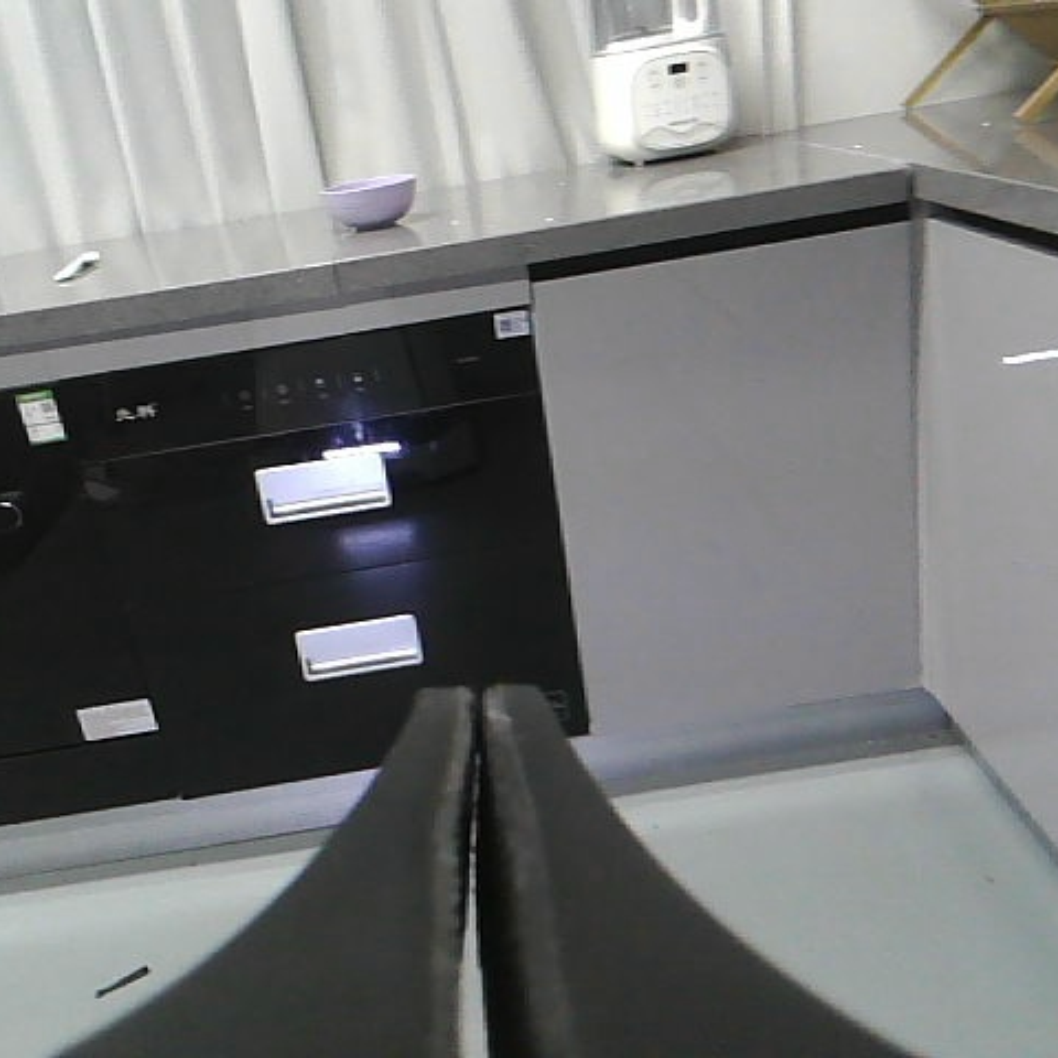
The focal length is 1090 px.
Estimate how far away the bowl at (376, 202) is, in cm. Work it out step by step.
Actual size ≈ 11.5 cm
Opposite edges: (328, 209), (413, 197)
Apparent size = √((413 - 328)² + (209 - 197)²) = 86 px
Distance = focal length × actual size / apparent size = 1090 × 11.5 / 86 = 145.8 cm
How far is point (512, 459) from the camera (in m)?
1.392
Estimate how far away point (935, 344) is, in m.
1.300
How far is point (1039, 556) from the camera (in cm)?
113.4
